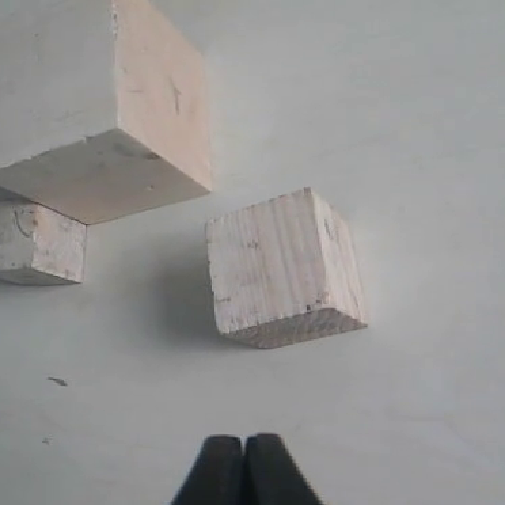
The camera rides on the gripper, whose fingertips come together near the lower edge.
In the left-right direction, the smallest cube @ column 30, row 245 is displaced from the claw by 0.104 m to the left.
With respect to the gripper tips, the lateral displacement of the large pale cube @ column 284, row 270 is 0.019 m to the right.
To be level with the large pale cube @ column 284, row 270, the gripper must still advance 0.150 m.
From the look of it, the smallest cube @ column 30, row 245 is 0.345 m from the camera.
